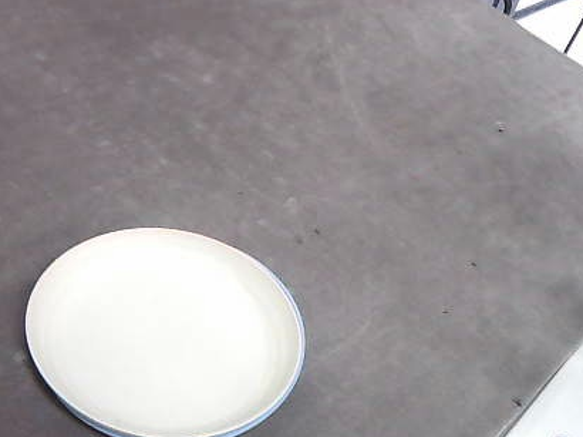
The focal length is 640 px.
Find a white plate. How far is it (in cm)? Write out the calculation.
Location: (167, 336)
Opposite edges: (27, 338), (303, 338)
Size in pixels = 303 - 27 = 276 px
True size ≈ 21.0 cm
Depth = focal length · true size / size in pixels = 640 · 21.0 / 276 = 48.7 cm
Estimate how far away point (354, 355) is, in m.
0.556
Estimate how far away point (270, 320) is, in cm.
54.5
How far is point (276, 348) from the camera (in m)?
0.529
